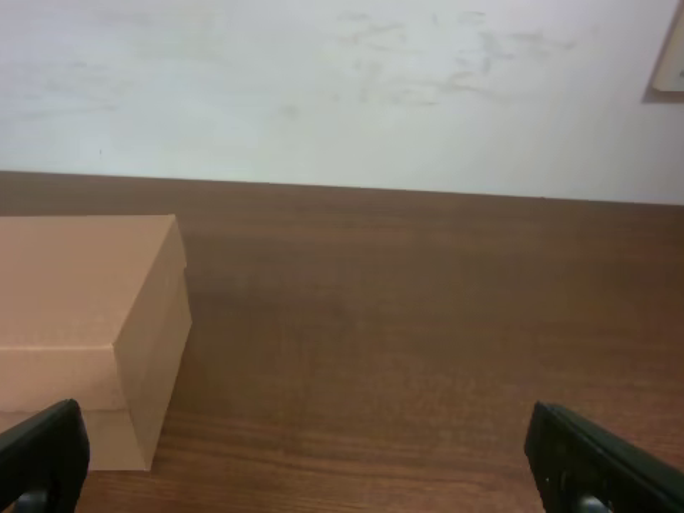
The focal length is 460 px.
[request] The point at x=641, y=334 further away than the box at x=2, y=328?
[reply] yes
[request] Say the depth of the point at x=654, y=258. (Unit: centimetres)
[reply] about 50.1 centimetres
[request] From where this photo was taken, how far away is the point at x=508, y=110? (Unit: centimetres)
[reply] about 56.8 centimetres
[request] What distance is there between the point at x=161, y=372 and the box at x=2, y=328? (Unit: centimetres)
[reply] about 9.7 centimetres
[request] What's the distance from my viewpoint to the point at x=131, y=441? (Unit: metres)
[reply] about 0.241 metres
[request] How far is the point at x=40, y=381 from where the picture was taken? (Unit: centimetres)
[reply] about 20.9 centimetres
